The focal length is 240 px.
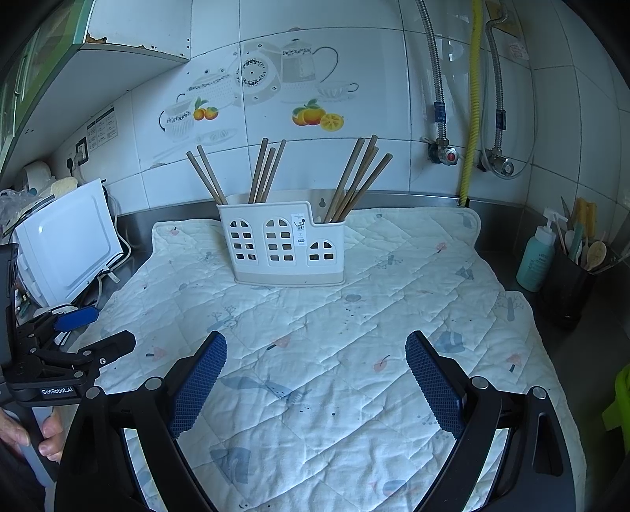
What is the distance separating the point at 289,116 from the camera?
0.407 m

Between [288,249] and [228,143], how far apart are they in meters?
0.290

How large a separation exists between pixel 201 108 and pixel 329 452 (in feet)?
2.038

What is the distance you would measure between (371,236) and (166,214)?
0.508m

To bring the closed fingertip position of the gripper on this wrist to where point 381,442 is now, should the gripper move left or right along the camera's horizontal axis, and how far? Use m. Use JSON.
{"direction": "right", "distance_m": 0.060}

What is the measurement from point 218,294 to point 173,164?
359 millimetres

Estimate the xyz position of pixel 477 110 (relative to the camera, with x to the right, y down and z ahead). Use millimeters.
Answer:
(308, -297, 304)

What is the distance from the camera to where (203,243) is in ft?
1.738

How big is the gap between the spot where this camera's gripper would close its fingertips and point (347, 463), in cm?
14.0

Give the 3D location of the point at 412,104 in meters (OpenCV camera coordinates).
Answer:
(0.190, -0.315, 0.361)

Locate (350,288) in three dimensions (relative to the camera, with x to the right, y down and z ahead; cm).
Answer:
(5.8, 3.3, 37.9)

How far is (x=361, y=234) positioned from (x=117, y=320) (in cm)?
50.8

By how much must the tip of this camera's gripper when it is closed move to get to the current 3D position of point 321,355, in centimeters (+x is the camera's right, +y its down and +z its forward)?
(0.7, 6.6, 14.3)

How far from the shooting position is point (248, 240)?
36.5 centimetres

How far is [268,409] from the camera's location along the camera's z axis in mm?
214

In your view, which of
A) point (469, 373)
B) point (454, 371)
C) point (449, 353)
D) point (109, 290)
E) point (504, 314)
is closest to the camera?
point (454, 371)

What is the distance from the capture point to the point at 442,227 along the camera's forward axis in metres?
0.449

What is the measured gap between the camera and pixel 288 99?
38.8 cm

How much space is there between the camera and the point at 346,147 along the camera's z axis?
43.0 cm

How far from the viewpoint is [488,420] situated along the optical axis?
1.71 inches

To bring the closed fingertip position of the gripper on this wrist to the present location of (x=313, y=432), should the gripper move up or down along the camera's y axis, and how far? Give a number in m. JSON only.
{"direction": "down", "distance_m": 0.117}

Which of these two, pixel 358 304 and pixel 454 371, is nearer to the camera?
pixel 454 371

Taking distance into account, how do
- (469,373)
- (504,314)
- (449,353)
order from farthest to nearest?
(504,314) → (449,353) → (469,373)

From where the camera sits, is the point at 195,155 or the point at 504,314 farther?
the point at 195,155

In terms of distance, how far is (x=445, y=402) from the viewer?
0.062m

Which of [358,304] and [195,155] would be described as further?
[195,155]

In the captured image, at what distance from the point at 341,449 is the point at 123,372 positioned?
0.296 m
